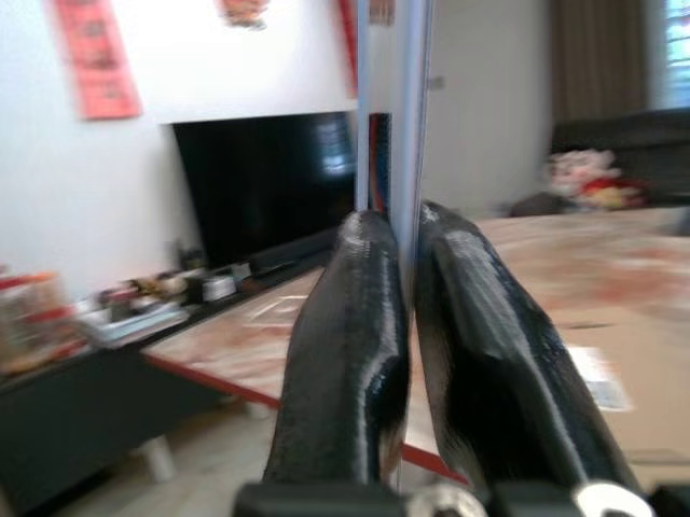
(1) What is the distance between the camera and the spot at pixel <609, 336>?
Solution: 15.2 inches
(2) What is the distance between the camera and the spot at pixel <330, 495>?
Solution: 2.1 inches
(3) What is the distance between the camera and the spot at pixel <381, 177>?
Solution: 3.5 inches
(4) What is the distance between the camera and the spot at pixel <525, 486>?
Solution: 2.3 inches
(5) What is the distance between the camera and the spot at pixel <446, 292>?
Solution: 2.7 inches
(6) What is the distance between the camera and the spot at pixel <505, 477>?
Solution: 2.8 inches
